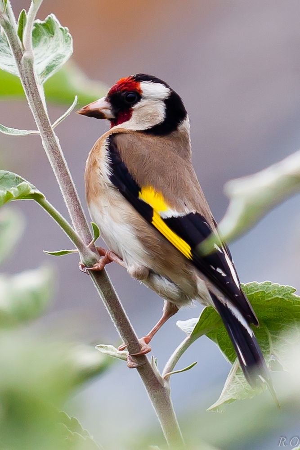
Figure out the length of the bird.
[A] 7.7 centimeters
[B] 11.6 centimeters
B
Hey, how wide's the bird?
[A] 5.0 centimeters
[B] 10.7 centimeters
A
